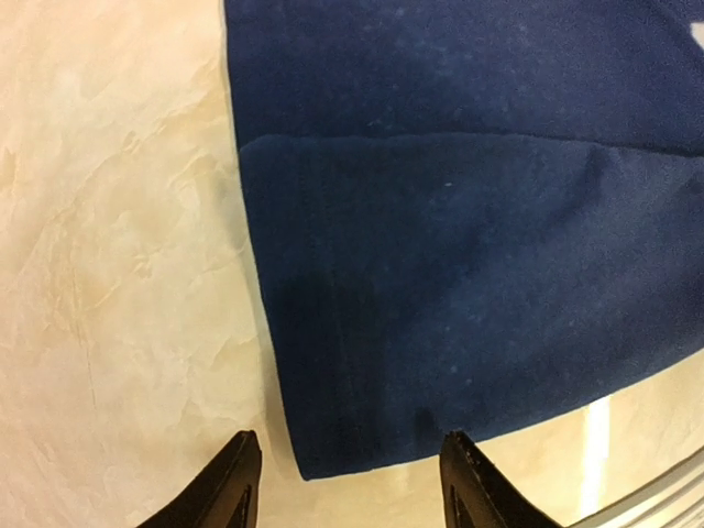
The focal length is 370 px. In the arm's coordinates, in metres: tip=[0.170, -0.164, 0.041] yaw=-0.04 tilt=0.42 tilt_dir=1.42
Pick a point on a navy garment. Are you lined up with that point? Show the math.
Navy garment: at (473, 175)
Spot straight below the gripper: (345, 400)
Offset right in the image ≈ 0.046 m
Offset up in the image ≈ 0.083 m
Image right, in the arm's axes = (cos(yaw), sin(yaw)) = (cos(-0.04), sin(-0.04)) = (0.999, -0.040)
Image up, in the arm's axes = (-sin(yaw), cos(yaw)) = (0.040, 0.999)
Move = offset right · image right + offset up · image up = 0.046 · (0.999, -0.040) + 0.083 · (0.040, 0.999) = (0.049, 0.081) m
Goal = tip + move = (0.170, -0.164) + (0.049, 0.081) = (0.219, -0.083) m
Distance to move = √(0.049² + 0.081²) = 0.095 m
Lined up (within 0.02 m)? 0.095 ≥ 0.02, so no
